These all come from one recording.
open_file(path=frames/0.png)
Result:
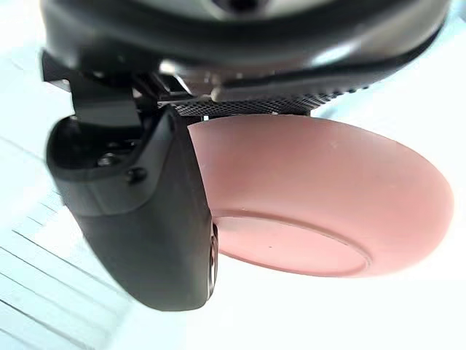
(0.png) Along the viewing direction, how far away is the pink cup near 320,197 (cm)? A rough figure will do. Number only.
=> 8
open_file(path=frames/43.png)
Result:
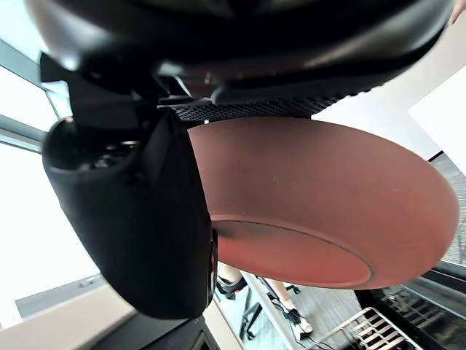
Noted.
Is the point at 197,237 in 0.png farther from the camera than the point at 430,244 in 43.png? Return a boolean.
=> False
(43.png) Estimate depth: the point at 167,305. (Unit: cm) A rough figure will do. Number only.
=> 7
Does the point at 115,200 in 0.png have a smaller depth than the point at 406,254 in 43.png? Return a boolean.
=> True
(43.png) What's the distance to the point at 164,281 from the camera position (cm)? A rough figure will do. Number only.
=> 6
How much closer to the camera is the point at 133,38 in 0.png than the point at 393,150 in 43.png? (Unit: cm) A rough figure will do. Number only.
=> 4
